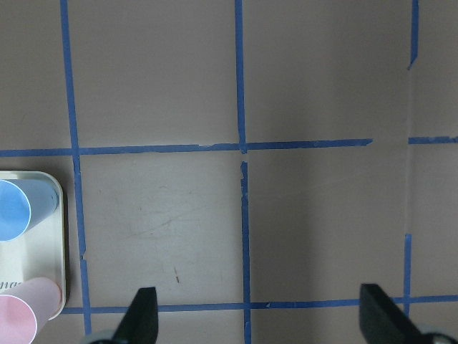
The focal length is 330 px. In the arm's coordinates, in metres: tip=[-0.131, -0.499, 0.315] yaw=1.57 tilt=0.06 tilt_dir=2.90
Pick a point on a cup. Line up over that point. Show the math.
Cup: at (27, 200)
Spot straight below the gripper: (238, 199)
Gap right in the image ≈ -0.255 m
Gap up in the image ≈ 0.017 m
Image right, in the arm's axes = (cos(yaw), sin(yaw)) = (cos(1.57), sin(1.57)) = (0.001, 1.000)
Image up, in the arm's axes = (-sin(yaw), cos(yaw)) = (-1.000, 0.001)
Move = gap right · image right + gap up · image up = -0.255 · (0.001, 1.000) + 0.017 · (-1.000, 0.001) = (-0.017, -0.255) m
Goal = tip + move = (-0.131, -0.499) + (-0.017, -0.255) = (-0.148, -0.754) m
Length of the move = √((-0.017)² + (-0.255)²) = 0.256 m
Already lined up (within 0.02 m)? 0.256 ≥ 0.02, so no
